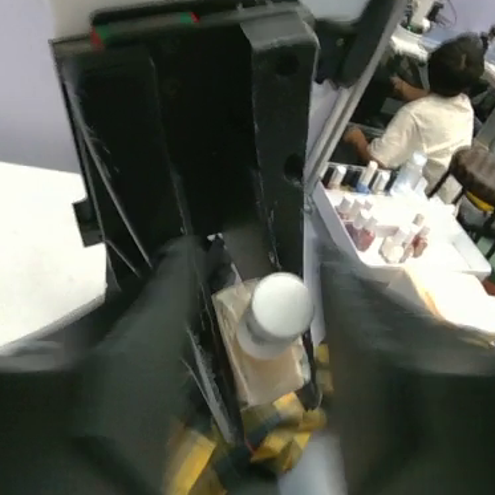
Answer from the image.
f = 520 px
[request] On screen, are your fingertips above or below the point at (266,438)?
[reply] above
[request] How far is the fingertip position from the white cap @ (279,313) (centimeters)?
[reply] 2.0 cm
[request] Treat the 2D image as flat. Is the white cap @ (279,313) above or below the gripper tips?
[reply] below
